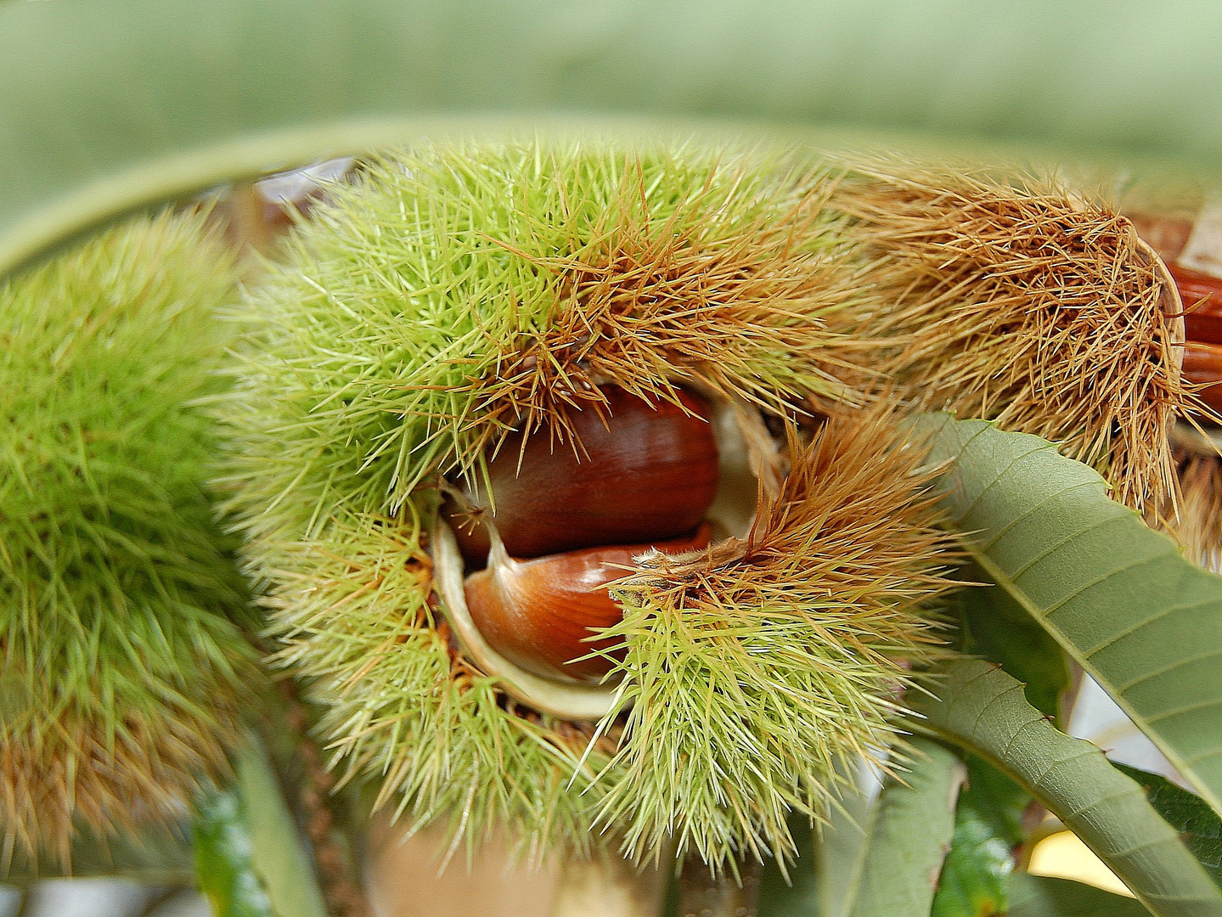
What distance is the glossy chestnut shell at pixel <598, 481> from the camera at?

11.4 centimeters

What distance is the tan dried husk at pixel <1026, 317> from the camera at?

11.1 centimeters

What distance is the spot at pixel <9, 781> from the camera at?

13.4 centimeters

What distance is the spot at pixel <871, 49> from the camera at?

5.0 centimeters

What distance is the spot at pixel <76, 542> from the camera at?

12.3 centimeters

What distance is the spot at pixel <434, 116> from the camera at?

5.5 centimeters

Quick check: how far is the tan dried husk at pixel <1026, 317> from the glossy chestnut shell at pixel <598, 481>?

4.8 centimeters

